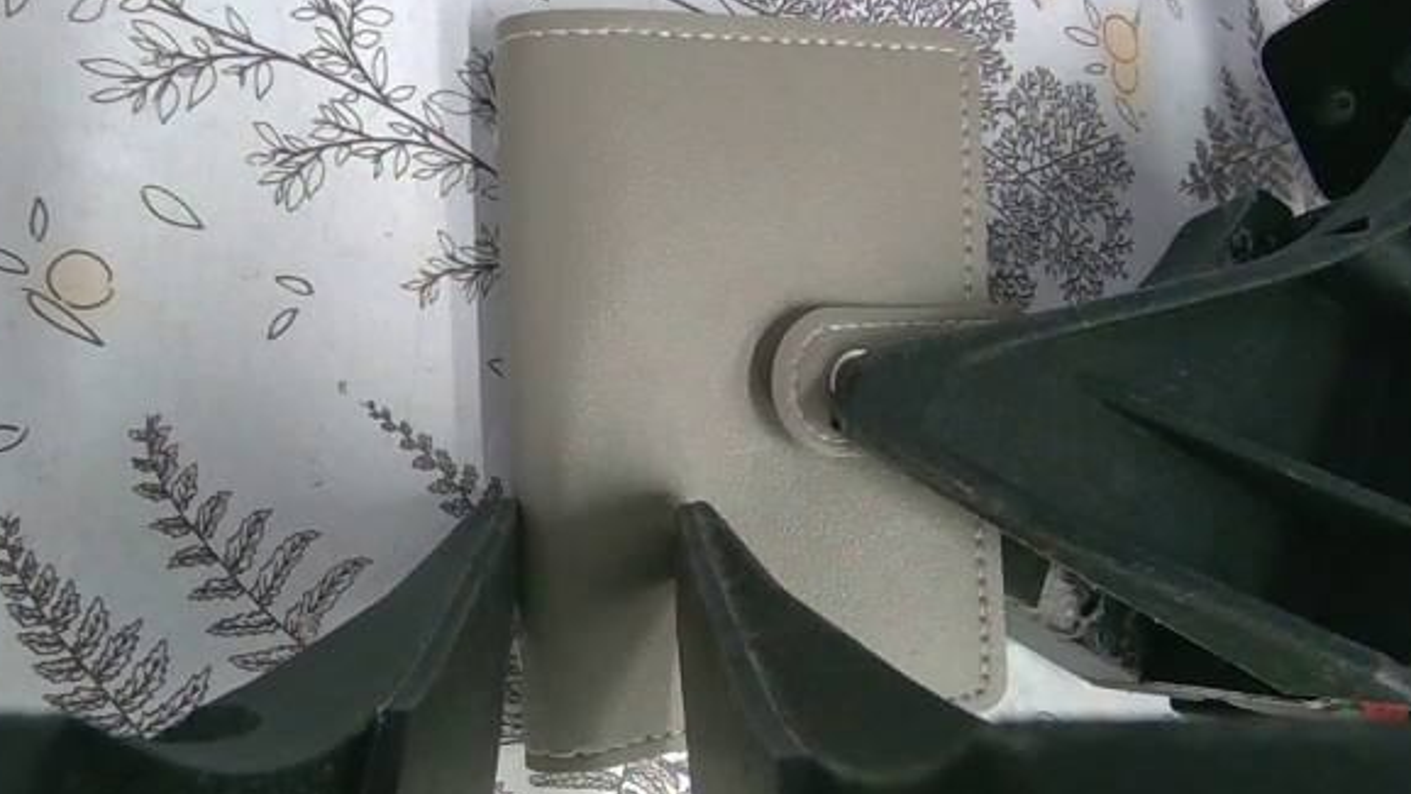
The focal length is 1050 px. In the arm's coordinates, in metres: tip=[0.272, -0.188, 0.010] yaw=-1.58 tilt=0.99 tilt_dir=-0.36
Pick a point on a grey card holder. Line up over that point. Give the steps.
Grey card holder: at (740, 157)
Going straight down, the gripper lands at: (597, 522)
Offset right in the picture ~ 0.019 m
Offset up in the picture ~ 0.052 m
Picture right, in the arm's axes = (cos(yaw), sin(yaw)) = (cos(-1.58), sin(-1.58)) = (-0.009, -1.000)
Picture up, in the arm's axes = (-sin(yaw), cos(yaw)) = (1.000, -0.009)
Move = offset right * picture right + offset up * picture up = 0.019 * (-0.009, -1.000) + 0.052 * (1.000, -0.009) = (0.052, -0.019) m
New position = tip + move = (0.272, -0.188) + (0.052, -0.019) = (0.324, -0.207) m
Distance to move = sqrt(0.052**2 + (-0.019)**2) = 0.055 m
Lined up to begin with (within 0.02 m)? 0.055 >= 0.02, so no
